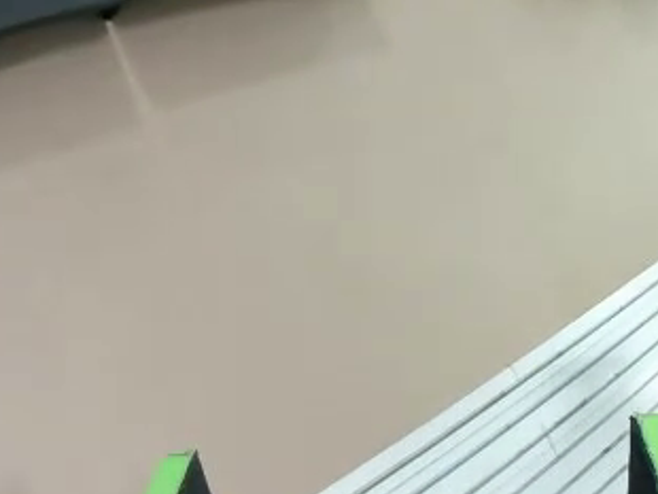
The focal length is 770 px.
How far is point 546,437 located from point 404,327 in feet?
0.943

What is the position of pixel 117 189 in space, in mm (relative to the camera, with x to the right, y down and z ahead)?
(-140, -37, 499)

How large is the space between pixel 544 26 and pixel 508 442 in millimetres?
414

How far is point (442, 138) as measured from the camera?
62.4 centimetres

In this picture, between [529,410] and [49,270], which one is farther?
[529,410]

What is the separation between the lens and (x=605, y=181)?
2.278 ft

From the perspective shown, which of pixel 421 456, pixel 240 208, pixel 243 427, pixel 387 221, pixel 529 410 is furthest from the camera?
pixel 529 410

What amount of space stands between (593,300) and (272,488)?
33.1 cm

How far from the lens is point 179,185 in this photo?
51.8 cm

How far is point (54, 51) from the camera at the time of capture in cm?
50.4

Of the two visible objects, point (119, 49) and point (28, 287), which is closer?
point (28, 287)

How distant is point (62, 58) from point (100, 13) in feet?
0.134

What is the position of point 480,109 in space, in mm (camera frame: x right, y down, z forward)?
(130, -119, 651)

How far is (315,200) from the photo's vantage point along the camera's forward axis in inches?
22.05

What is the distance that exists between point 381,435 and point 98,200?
249 millimetres

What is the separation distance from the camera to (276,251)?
0.537 meters

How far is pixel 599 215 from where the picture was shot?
0.679m

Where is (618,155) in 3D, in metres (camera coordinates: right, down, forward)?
(0.281, -0.089, 0.714)

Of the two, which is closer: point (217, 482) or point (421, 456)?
point (217, 482)

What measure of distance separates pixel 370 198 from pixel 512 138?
16.2cm

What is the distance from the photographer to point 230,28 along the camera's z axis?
569 mm

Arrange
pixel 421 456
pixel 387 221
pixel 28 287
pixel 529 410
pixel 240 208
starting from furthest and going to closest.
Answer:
1. pixel 529 410
2. pixel 421 456
3. pixel 387 221
4. pixel 240 208
5. pixel 28 287

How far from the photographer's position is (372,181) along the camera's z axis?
58.5cm
